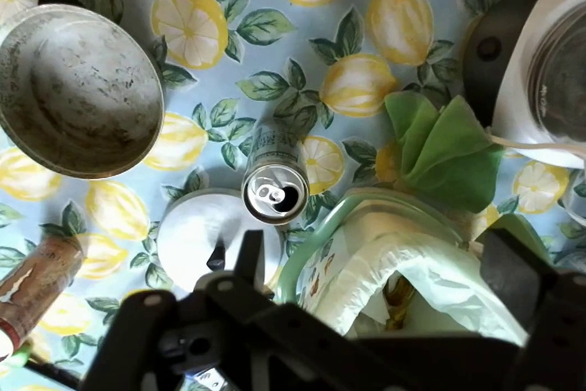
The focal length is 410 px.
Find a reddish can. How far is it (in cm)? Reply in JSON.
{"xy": [25, 297], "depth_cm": 40.7}
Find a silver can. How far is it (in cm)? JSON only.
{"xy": [276, 174], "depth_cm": 32.3}
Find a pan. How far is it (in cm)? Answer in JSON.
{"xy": [75, 90], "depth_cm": 43.3}
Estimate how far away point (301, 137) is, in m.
0.467
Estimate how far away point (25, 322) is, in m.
0.397
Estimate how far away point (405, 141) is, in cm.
45.2
